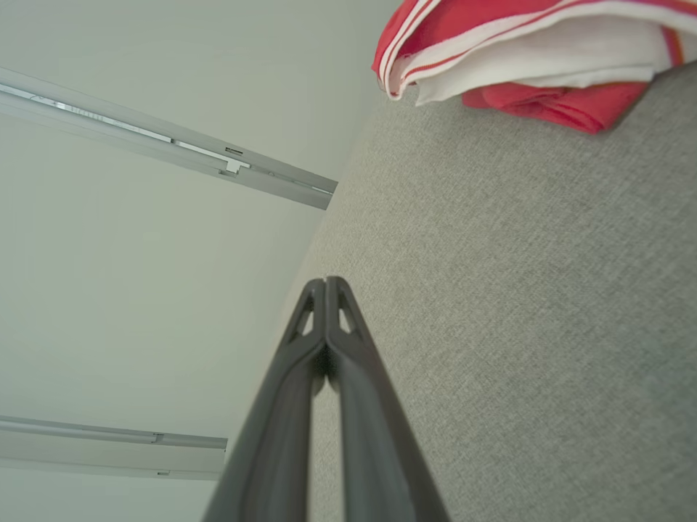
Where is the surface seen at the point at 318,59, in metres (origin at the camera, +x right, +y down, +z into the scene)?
(-0.055, -0.375, 0.659)

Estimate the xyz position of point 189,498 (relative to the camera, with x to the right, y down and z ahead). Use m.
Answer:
(-0.506, 0.761, 1.093)

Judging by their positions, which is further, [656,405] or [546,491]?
[546,491]

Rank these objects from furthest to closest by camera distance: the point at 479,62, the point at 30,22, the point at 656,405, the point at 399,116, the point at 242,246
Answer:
the point at 242,246, the point at 30,22, the point at 399,116, the point at 479,62, the point at 656,405

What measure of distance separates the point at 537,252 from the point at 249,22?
631 mm

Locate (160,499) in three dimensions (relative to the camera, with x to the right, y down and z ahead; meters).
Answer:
(-0.587, 0.754, 1.065)

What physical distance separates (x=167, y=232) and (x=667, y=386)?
0.772 metres

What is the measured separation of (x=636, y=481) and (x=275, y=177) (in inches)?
28.51

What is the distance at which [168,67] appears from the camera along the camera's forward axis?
1.913ft

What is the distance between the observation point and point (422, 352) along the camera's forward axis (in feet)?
0.715

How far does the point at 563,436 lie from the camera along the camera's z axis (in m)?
0.145

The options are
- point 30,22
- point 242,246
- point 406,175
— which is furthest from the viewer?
point 242,246

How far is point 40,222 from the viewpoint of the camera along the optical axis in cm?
64.9

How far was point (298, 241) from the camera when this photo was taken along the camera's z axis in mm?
842

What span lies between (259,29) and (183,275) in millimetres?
518

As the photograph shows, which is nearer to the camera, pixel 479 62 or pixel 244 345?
pixel 479 62

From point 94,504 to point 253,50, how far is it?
132.1 centimetres

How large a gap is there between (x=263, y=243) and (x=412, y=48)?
2.213ft

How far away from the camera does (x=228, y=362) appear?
3.186 ft

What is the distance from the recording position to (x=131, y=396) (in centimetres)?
93.6

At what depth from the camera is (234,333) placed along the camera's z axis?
925mm

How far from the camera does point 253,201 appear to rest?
755 mm

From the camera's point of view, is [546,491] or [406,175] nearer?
[546,491]
